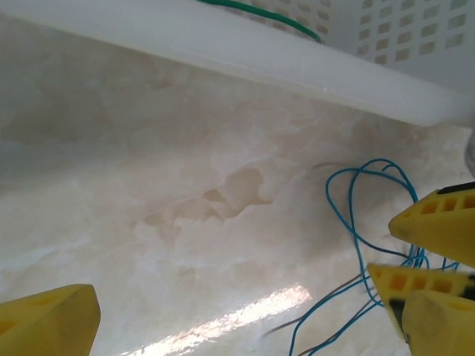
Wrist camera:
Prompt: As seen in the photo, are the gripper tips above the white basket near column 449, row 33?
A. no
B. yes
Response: A

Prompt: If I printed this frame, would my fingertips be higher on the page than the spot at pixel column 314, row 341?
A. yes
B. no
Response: A

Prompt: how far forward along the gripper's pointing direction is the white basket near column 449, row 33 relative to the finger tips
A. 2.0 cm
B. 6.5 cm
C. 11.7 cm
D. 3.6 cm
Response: C

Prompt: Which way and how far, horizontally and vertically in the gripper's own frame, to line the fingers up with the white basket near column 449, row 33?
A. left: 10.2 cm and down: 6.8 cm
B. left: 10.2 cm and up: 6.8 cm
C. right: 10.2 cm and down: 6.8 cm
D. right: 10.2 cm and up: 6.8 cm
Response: D

